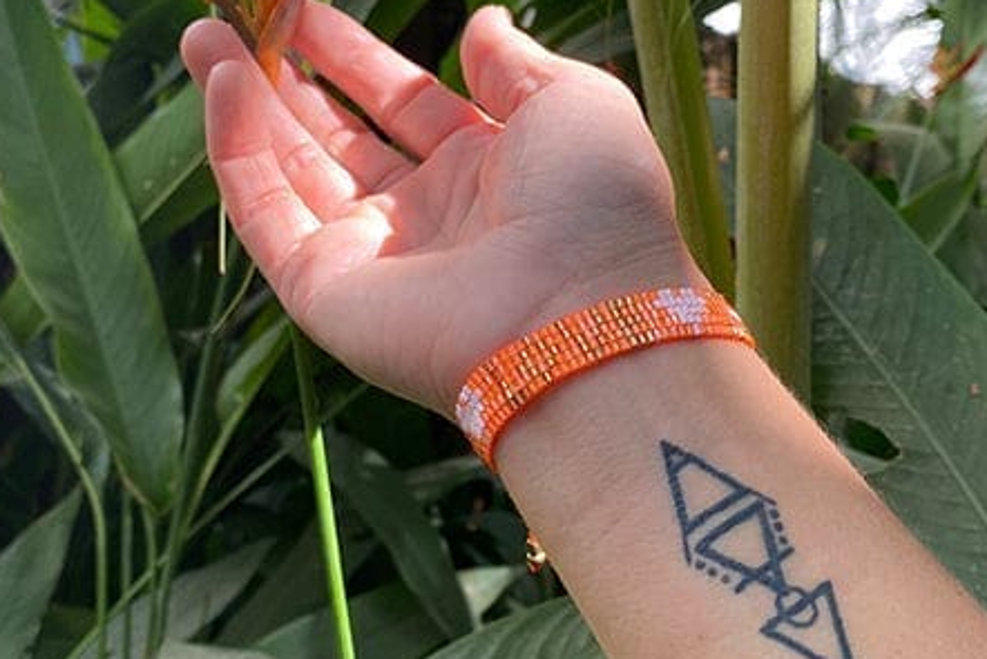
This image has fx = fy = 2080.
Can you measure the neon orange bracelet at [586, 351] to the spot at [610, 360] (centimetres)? Roughly 0.5 centimetres.
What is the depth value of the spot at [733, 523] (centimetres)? Roughly 40.0 centimetres.
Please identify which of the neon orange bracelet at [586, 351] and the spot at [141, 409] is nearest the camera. The neon orange bracelet at [586, 351].
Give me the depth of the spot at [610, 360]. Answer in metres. Roughly 0.411 metres.
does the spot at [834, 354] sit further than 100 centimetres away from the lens Nope.
